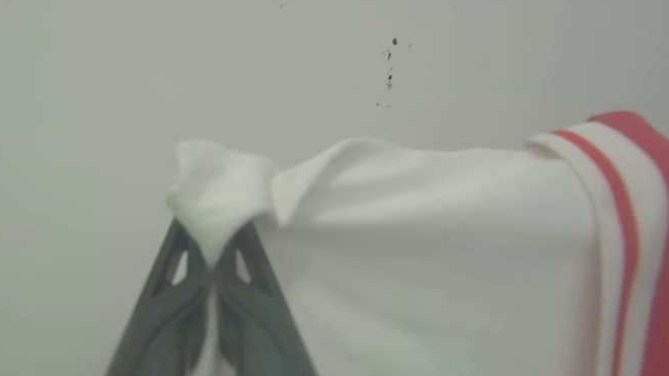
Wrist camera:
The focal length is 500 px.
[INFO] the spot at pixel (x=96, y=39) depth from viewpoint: 13.2in
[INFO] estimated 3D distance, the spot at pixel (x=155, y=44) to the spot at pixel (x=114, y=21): 1.3in
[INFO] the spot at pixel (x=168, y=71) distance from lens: 14.3in
